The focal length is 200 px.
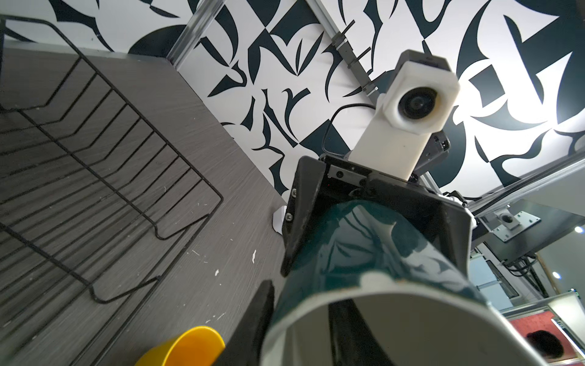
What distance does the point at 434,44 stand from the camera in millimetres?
578

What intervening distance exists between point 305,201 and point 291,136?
0.644 metres

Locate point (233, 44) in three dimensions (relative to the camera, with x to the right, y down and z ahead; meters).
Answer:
(-0.221, -0.401, 0.673)

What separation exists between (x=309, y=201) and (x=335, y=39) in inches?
23.85

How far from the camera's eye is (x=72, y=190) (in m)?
0.302

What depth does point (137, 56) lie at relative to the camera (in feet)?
1.847

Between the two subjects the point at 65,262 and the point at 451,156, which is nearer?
the point at 65,262

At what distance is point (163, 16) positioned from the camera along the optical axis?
55.9cm

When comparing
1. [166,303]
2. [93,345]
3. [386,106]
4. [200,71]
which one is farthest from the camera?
[200,71]

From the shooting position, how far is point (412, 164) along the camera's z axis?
0.545 feet

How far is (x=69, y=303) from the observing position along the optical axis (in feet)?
0.793

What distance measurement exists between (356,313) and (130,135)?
0.526 meters

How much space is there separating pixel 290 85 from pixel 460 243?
2.174 feet

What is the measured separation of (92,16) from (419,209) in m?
0.689

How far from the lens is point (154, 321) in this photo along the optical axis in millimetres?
301

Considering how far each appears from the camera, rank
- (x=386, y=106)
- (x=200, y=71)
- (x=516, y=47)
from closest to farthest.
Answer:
(x=386, y=106), (x=516, y=47), (x=200, y=71)

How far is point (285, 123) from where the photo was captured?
0.737 meters

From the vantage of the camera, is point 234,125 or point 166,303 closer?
point 166,303

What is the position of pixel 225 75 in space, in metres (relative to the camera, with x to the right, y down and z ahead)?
(-0.261, -0.324, 0.713)

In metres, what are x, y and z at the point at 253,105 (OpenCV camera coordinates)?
(-0.166, -0.235, 0.733)

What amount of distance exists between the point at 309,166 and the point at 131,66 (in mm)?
630

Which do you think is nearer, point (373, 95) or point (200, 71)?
point (373, 95)

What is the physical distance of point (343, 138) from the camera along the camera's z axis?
0.717 m
